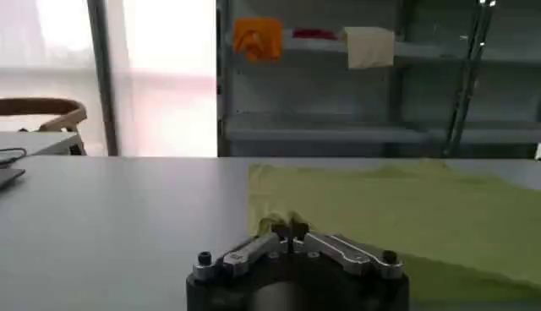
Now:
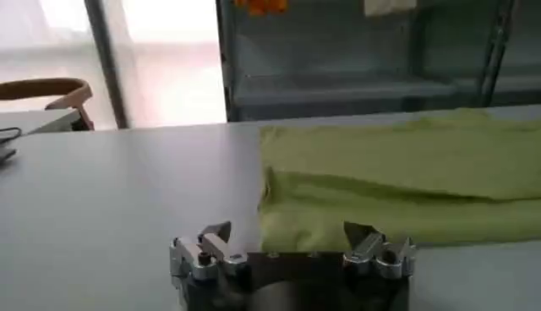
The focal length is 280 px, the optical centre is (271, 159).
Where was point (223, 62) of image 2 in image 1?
[218, 98]
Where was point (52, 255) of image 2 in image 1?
[66, 267]
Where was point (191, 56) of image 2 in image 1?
[187, 88]
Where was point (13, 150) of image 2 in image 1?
[23, 170]
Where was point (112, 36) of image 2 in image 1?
[113, 64]
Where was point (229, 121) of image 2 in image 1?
[220, 155]
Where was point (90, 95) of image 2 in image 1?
[86, 117]
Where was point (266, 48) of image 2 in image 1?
[259, 87]
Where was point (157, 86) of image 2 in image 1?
[152, 113]
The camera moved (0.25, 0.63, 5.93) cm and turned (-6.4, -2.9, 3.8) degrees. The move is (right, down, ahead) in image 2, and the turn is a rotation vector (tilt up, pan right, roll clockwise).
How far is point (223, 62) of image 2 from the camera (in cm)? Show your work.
Same point in image 1: (218, 98)
Lens distortion: small
Corrected for the turn = (218, 98) rotated by (6.4, 2.9, -3.8) degrees = (226, 68)
Disparity in y = 68 − 62 = 6 px, too small to triangulate
Depth by eye ≈ 91.9 cm
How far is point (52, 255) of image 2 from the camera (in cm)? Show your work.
Same point in image 1: (66, 267)
Lens distortion: small
Corrected for the turn = (66, 267) rotated by (6.4, 2.9, -3.8) degrees = (100, 241)
Disparity in x = 100 − 52 = 48 px
Pixels from centre = 100 − 271 = -171 px
Depth = (focal length × move right − pixels from centre × move ahead) ÷ disparity = (280 × 0.25 − (-171) × 5.93) ÷ 48 = (70 − (-1014.03)) ÷ 48 = 1084.03 ÷ 48 = 22.6 cm
